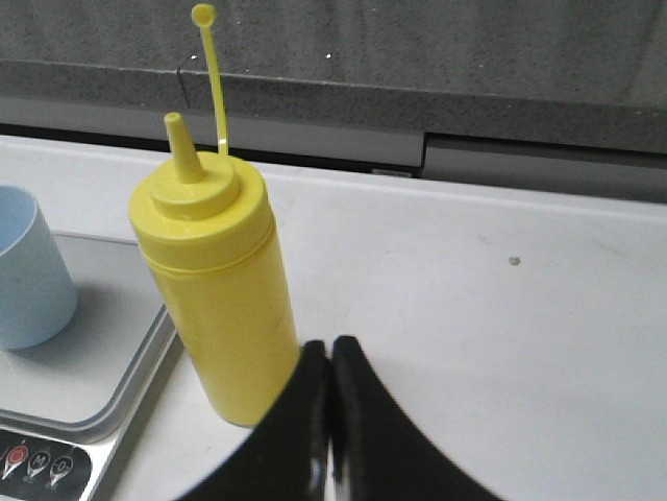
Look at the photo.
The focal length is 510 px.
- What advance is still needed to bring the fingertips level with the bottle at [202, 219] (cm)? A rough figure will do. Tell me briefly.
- 10 cm forward.
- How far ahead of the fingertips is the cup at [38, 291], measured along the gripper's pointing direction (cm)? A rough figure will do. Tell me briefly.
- Approximately 17 cm.
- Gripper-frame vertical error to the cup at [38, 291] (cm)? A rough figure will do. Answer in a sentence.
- It's 6 cm down in the gripper's frame.
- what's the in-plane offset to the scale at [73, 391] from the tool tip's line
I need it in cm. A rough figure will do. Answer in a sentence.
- Jog 15 cm left and 12 cm down.
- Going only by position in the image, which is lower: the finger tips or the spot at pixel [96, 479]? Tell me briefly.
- In the image, the spot at pixel [96, 479] appears lower than the finger tips.
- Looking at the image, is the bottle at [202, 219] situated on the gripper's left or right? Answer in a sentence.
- I'm going with left.
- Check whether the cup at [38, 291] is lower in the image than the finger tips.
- No.
